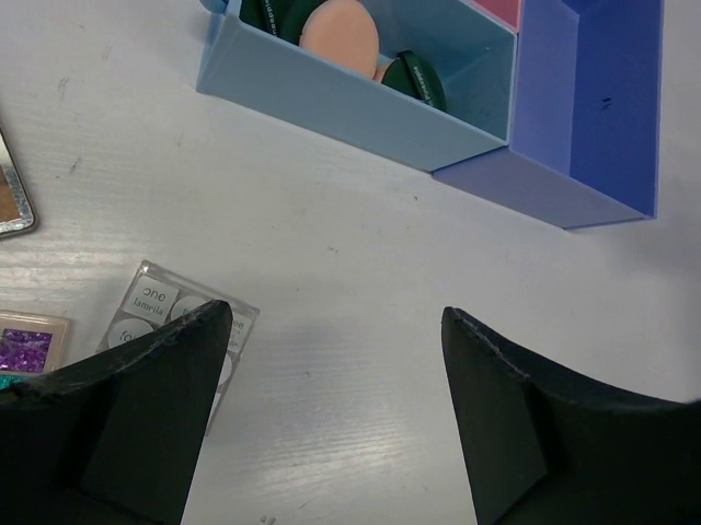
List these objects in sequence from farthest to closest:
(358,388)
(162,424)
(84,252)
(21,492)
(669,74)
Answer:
(669,74) > (358,388) > (84,252) > (162,424) > (21,492)

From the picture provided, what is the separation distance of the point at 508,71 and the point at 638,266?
0.309m

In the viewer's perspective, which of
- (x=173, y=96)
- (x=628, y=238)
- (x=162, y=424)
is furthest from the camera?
(x=628, y=238)

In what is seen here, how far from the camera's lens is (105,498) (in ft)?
0.256

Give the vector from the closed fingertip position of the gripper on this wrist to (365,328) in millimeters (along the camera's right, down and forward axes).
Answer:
(16, 24, 130)

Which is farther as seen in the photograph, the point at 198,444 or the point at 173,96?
the point at 173,96

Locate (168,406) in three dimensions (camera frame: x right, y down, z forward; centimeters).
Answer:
(-4.4, 3.4, 10.2)

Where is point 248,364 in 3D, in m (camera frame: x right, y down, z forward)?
(-0.057, 0.055, 0.240)

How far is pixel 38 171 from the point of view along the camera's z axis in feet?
0.645

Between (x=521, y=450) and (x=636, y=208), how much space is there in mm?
334

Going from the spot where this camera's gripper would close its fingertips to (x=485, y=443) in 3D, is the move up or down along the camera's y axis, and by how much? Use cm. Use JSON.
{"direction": "down", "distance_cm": 2.5}

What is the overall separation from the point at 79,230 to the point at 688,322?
612mm

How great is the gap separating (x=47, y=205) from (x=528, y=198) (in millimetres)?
304

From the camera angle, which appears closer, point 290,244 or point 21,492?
point 21,492

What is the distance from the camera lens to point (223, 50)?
195 mm

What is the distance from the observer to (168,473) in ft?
0.339

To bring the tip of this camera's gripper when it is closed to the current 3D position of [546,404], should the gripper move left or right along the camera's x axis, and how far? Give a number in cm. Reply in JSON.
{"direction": "right", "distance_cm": 3.8}

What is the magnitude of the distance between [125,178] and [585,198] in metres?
0.298

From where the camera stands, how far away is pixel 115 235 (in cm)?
21.1

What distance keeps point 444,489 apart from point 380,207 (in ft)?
0.673

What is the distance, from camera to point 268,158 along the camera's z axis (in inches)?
9.98

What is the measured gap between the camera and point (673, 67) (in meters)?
0.520

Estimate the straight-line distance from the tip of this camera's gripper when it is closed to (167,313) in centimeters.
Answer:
11.0

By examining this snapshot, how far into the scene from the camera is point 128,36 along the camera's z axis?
0.719 ft

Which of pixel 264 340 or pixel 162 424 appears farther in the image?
pixel 264 340

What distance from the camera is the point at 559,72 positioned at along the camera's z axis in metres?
0.398

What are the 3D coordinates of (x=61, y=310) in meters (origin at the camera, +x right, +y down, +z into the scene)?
(-0.134, 0.020, 0.198)
